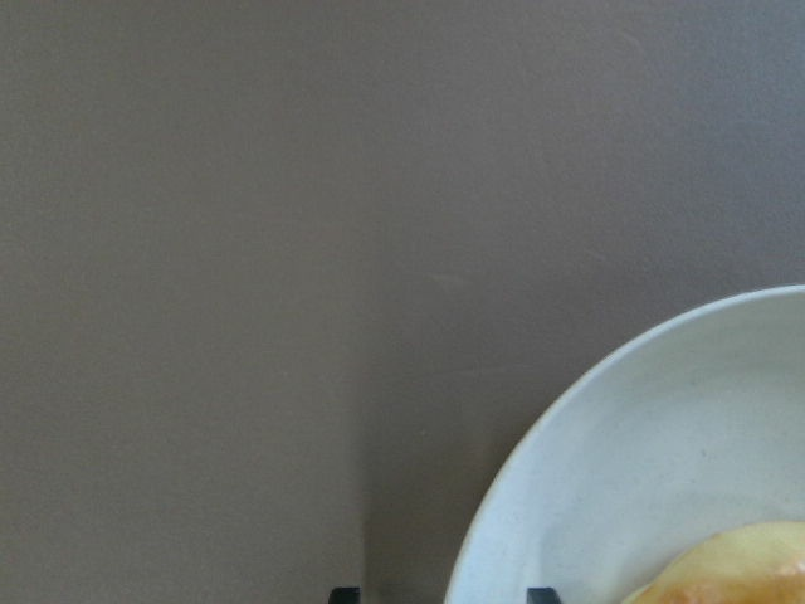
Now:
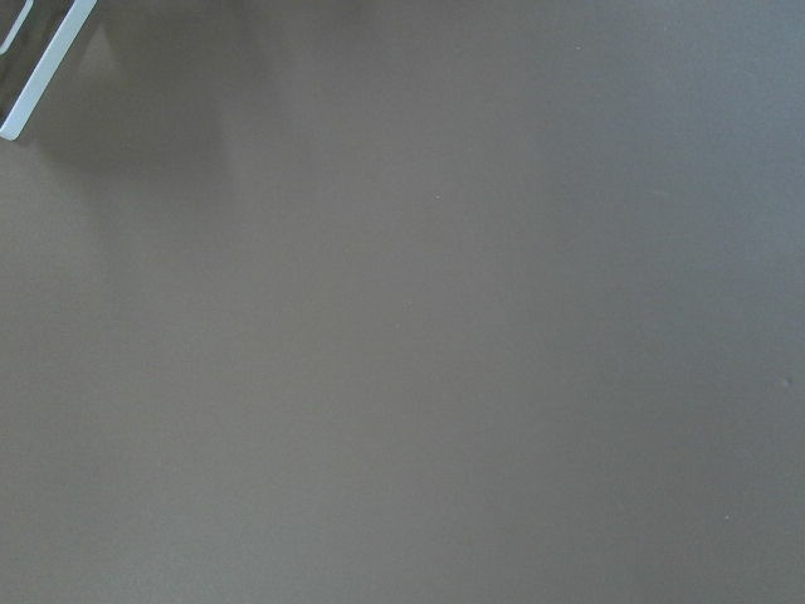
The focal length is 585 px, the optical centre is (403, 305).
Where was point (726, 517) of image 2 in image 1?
out of view
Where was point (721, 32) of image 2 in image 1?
out of view
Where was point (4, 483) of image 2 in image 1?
out of view
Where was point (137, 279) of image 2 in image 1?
out of view
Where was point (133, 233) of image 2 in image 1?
out of view
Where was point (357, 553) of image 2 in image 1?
out of view
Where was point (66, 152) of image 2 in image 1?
out of view
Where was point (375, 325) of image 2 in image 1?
out of view
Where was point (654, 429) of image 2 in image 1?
out of view
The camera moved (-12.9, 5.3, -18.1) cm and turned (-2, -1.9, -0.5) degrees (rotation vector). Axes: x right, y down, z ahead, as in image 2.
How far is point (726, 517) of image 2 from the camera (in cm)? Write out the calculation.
In image 1: out of view, so can't triangulate
Depth by eye ~ 34.1 cm
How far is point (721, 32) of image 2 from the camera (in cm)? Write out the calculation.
In image 1: out of view, so can't triangulate
Depth by eye ~ 35.5 cm
